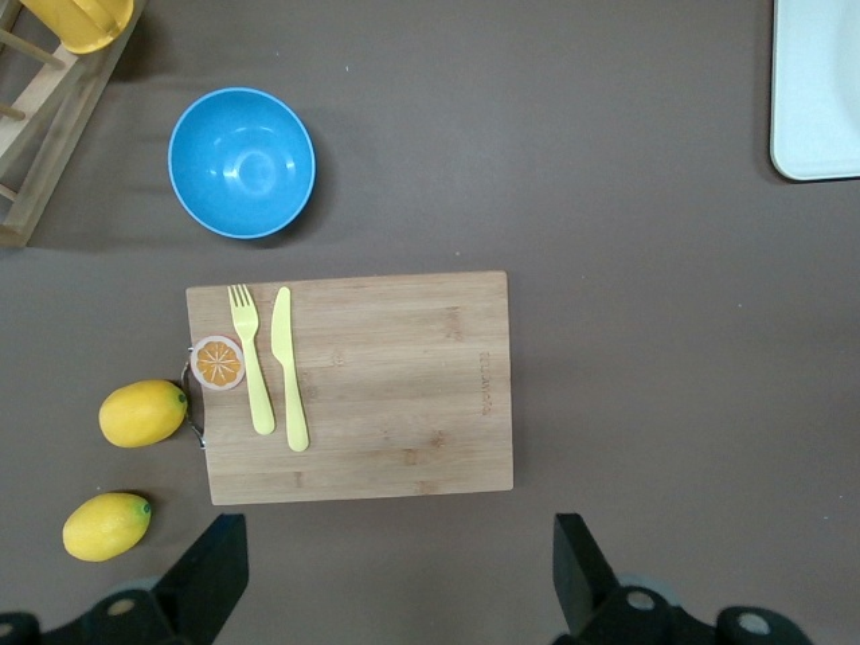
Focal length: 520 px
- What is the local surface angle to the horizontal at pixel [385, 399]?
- 1°
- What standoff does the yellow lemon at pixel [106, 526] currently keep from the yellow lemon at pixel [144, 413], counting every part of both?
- 65 mm
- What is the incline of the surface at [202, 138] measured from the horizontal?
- 55°
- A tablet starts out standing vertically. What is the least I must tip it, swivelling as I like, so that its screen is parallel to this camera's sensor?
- 83°
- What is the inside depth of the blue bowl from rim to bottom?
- 44 mm
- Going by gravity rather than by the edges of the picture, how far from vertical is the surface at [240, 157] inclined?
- 73°
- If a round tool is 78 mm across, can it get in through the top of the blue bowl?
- yes
